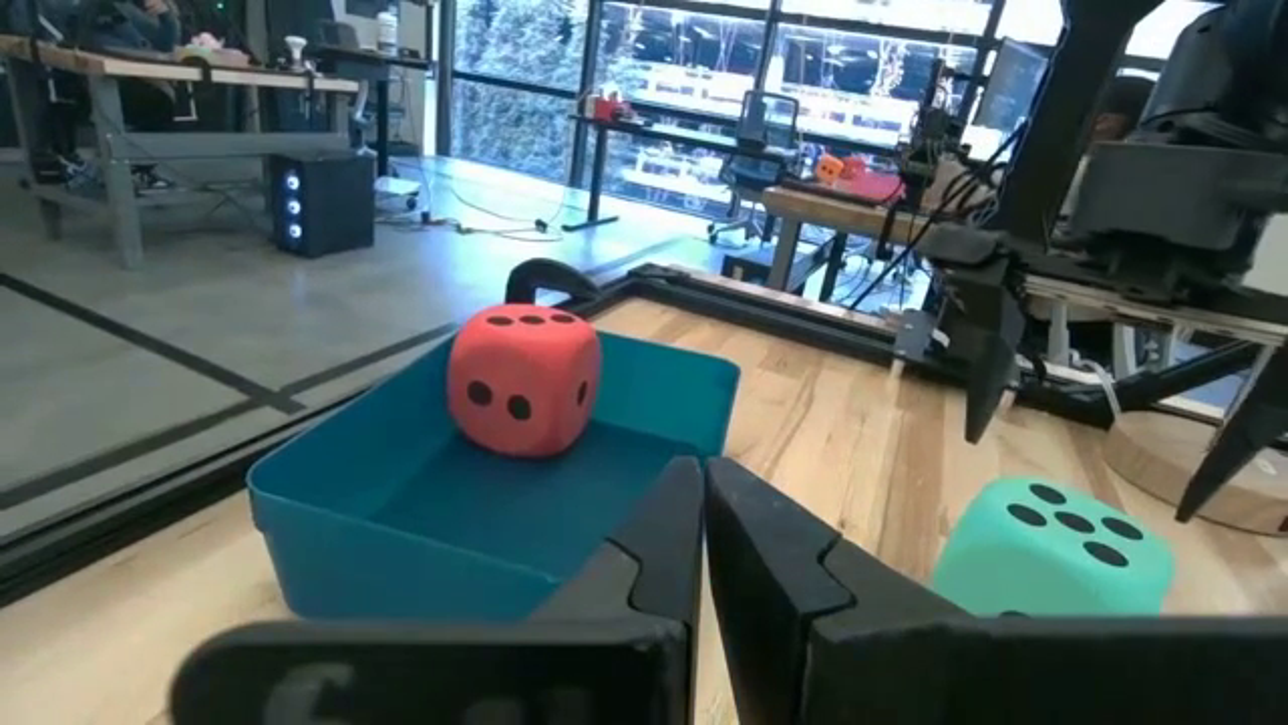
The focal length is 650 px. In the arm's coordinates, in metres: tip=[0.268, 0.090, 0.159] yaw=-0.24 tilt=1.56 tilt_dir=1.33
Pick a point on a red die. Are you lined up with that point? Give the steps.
Red die: pixel (526, 351)
Spot straight below the gripper: below the picture
Gap right in the picture ≈ -0.072 m
Gap up in the picture ≈ 0.275 m
Picture right, in the arm's axes = (cos(yaw), sin(yaw)) = (cos(-0.24), sin(-0.24)) = (0.971, -0.238)
Picture up, in the arm's axes = (-sin(yaw), cos(yaw)) = (0.238, 0.971)
Move = gap right × picture right + gap up × picture up = -0.072 × (0.971, -0.238) + 0.275 × (0.238, 0.971) = (-0.004, 0.284) m
Goal = tip + move = (0.268, 0.090) + (-0.004, 0.284) = (0.264, 0.374) m
Length of the move = √((-0.004)² + 0.284²) = 0.284 m
Lined up (within 0.02 m)? 0.284 ≥ 0.02, so no
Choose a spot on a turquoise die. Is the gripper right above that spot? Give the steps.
Turquoise die: pixel (1049, 554)
Spot straight below the gripper: below the picture
Gap right in the picture ≈ 0.178 m
Gap up in the picture ≈ 0.137 m
Picture right, in the arm's axes = (cos(yaw), sin(yaw)) = (cos(-0.24), sin(-0.24)) = (0.971, -0.238)
Picture up, in the arm's axes = (-sin(yaw), cos(yaw)) = (0.238, 0.971)
Move = gap right × picture right + gap up × picture up = 0.178 × (0.971, -0.238) + 0.137 × (0.238, 0.971) = (0.205, 0.091) m
Goal = tip + move = (0.268, 0.090) + (0.205, 0.091) = (0.473, 0.181) m
Length of the move = √(0.205² + 0.091²) = 0.224 m
Lined up (within 0.02 m)? 0.224 ≥ 0.02, so no
